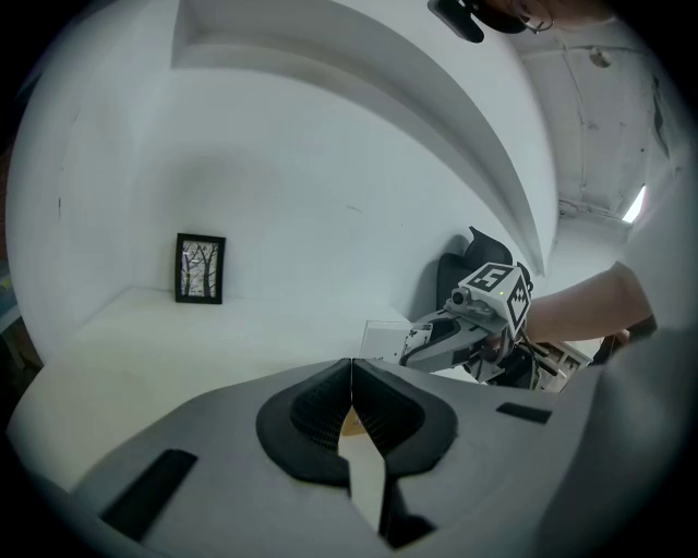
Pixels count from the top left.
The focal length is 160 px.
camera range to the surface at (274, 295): 16.0 inches
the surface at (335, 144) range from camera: 13.4 inches
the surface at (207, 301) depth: 12.0 inches
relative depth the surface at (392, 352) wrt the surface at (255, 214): -6.4 inches
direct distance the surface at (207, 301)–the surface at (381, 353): 15.1 inches
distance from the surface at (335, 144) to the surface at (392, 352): 17.9 inches
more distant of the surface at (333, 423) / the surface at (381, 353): the surface at (381, 353)
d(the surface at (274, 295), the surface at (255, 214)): 8.2 inches
